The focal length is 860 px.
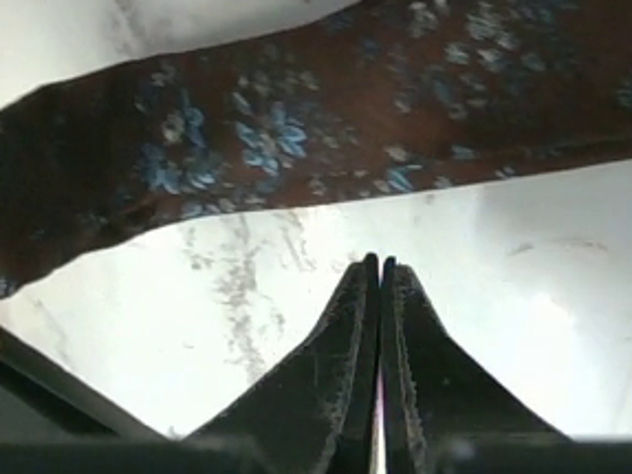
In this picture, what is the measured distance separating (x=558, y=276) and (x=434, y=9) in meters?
0.06

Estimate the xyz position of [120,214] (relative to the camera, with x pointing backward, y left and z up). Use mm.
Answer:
(-187, 41, 5)

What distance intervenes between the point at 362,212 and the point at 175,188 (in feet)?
0.13

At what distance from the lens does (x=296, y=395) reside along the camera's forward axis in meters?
0.09

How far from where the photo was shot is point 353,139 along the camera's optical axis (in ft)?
0.52

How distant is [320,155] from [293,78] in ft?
0.05

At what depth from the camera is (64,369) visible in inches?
12.09

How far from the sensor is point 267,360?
23.1 cm

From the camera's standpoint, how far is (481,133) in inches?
5.58

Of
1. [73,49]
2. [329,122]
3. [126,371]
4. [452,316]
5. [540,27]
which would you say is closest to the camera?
[540,27]

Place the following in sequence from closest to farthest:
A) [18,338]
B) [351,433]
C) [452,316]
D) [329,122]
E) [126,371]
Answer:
[351,433] → [329,122] → [452,316] → [126,371] → [18,338]

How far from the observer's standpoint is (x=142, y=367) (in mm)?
274

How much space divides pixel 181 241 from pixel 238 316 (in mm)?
25

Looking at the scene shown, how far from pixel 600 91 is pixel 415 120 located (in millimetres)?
34

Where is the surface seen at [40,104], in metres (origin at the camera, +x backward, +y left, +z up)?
(-0.171, 0.053, 0.026)

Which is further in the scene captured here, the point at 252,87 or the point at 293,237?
the point at 293,237

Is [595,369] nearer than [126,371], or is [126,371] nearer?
[595,369]

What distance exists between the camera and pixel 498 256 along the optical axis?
16.7 cm

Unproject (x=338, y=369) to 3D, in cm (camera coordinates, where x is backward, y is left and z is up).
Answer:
(-9.9, -0.3, -1.5)

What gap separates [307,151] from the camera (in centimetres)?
16.7

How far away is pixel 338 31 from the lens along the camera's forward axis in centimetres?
15.1

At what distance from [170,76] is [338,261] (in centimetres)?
5.5

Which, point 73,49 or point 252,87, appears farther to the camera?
point 73,49
